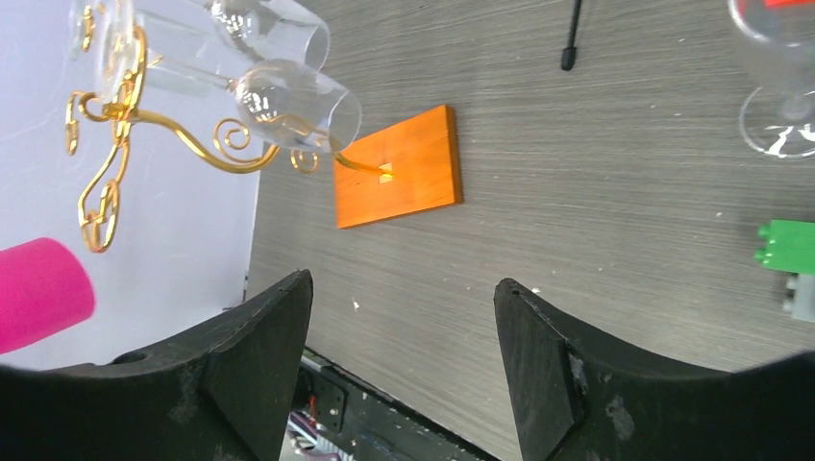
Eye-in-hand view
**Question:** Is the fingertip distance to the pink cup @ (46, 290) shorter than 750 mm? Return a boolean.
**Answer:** true

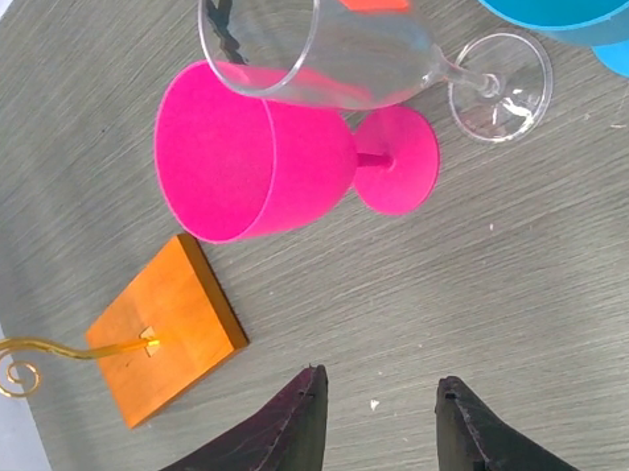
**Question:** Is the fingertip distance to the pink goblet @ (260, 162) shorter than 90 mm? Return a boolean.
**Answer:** false

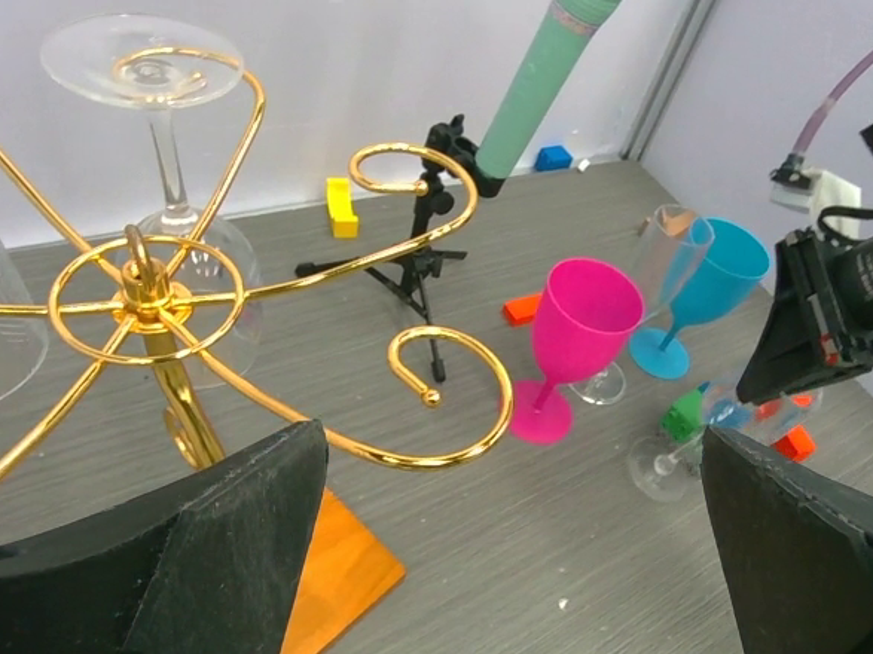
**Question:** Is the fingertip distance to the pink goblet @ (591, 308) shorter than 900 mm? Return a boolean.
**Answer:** true

